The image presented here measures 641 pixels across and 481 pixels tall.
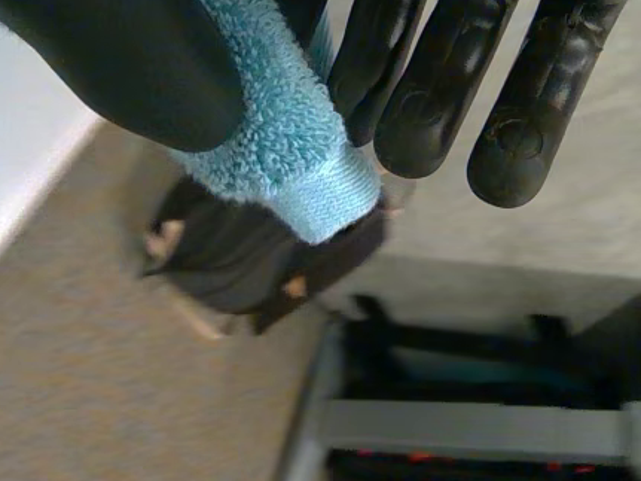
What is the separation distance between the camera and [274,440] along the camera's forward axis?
1.42 meters

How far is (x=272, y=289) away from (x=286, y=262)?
79 mm

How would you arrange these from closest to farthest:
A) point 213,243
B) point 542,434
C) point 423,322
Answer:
point 213,243 < point 542,434 < point 423,322

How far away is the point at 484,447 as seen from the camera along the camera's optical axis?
1.30 meters

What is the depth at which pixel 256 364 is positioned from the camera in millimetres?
1331

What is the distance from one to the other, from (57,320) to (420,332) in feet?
3.07

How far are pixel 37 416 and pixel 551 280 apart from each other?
3.173 ft

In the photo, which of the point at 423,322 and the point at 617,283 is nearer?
the point at 617,283

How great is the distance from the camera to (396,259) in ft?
4.31

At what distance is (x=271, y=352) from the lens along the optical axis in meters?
1.38

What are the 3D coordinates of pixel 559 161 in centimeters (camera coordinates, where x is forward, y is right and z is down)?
(95.3, 39.5, -13.0)

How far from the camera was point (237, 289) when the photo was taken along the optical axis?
112.6cm

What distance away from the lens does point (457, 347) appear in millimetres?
1512

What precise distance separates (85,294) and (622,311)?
3.440ft

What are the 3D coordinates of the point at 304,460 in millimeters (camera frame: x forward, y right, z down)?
(1433, -38, 518)

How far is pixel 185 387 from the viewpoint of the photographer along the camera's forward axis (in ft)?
3.76

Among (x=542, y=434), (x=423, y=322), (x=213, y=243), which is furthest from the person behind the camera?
(x=423, y=322)

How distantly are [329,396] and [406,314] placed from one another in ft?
0.96

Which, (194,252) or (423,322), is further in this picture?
(423,322)

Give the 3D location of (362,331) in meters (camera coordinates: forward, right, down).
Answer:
(1.605, 0.112, 0.241)

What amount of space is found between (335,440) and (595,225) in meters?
0.81

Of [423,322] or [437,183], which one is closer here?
[437,183]

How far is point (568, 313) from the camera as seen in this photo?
1291 mm
